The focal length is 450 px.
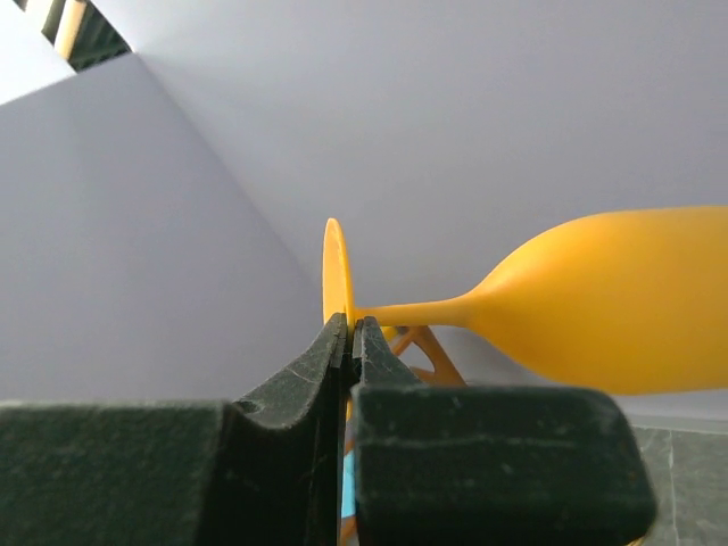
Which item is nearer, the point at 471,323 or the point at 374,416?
the point at 374,416

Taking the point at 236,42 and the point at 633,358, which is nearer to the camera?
the point at 633,358

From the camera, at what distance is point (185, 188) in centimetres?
79.4

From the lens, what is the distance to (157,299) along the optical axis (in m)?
0.737

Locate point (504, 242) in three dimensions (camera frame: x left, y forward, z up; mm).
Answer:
(-183, 621, 37)

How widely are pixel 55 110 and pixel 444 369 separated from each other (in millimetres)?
719

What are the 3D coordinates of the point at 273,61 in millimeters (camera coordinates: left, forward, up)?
(141, 634, 296)

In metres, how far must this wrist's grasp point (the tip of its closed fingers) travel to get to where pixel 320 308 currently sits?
0.801

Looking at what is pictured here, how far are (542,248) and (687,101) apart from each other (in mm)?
349

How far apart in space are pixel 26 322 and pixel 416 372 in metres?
0.592

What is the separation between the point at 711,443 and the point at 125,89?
1.029 meters

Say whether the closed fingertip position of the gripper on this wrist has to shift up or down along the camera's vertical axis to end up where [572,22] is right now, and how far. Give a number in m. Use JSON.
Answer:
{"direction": "up", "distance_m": 0.251}

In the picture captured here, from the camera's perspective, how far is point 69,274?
2.179 feet

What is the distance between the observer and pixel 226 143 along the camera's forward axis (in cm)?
81.2

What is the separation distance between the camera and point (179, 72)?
0.754 meters

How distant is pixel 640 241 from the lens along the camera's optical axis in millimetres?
167

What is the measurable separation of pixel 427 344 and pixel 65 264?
55.3 cm

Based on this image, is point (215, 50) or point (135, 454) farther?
point (215, 50)

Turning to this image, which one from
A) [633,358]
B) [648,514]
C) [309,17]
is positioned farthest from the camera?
[309,17]

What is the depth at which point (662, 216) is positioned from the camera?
177 mm

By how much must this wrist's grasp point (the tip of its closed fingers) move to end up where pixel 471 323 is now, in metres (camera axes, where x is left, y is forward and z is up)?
(-0.042, 0.027, -0.004)

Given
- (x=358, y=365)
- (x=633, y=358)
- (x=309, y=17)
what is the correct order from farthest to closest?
(x=309, y=17)
(x=633, y=358)
(x=358, y=365)

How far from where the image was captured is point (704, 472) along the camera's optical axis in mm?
552

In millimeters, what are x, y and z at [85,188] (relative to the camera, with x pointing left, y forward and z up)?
(449, 694, 128)

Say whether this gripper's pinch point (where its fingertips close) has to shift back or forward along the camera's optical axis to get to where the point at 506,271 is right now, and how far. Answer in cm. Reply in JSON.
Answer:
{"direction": "forward", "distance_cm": 3.2}

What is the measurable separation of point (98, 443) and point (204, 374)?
2.631 ft

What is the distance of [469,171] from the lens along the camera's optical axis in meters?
0.581
